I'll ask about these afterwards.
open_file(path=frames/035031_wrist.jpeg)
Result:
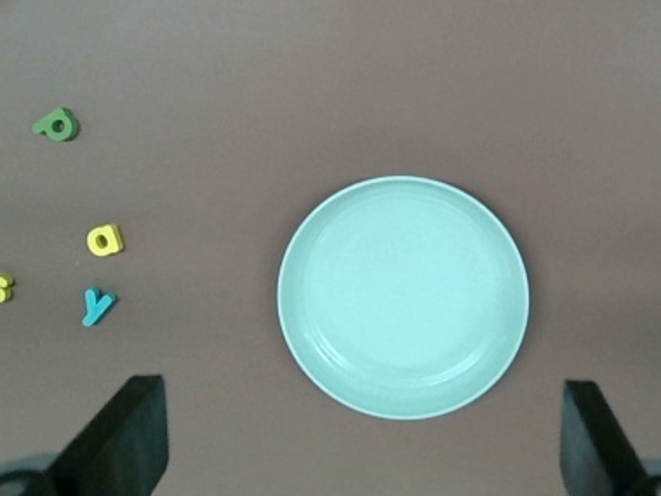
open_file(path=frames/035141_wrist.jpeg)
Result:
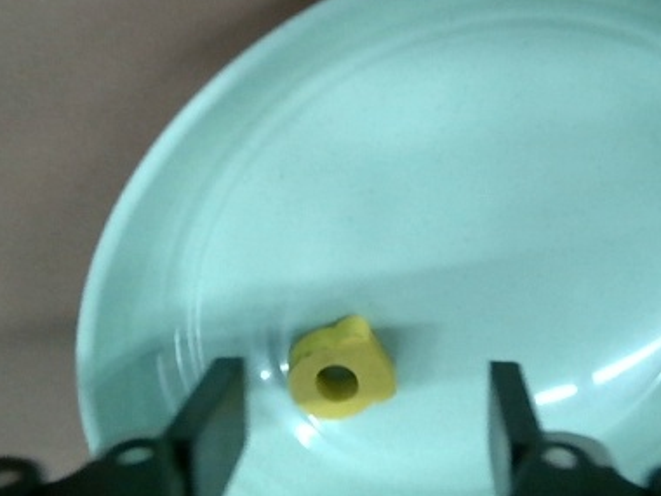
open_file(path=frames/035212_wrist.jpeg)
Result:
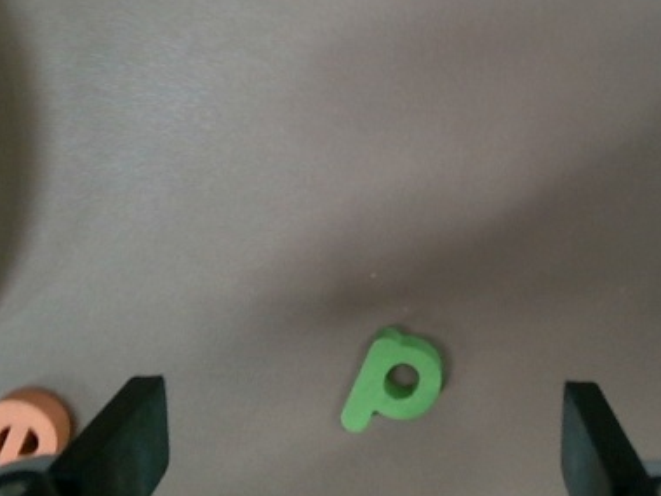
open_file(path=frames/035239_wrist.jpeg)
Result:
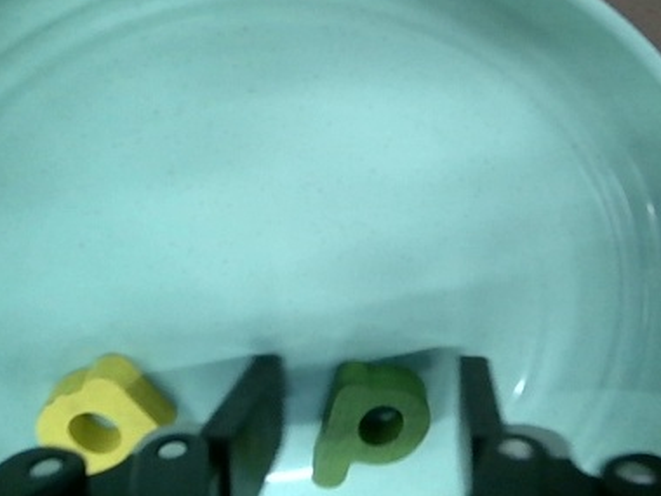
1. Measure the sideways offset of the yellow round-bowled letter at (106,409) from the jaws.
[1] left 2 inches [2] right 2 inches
[1]
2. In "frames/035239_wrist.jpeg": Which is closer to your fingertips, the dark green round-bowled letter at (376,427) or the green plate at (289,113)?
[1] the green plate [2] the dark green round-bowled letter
[2]
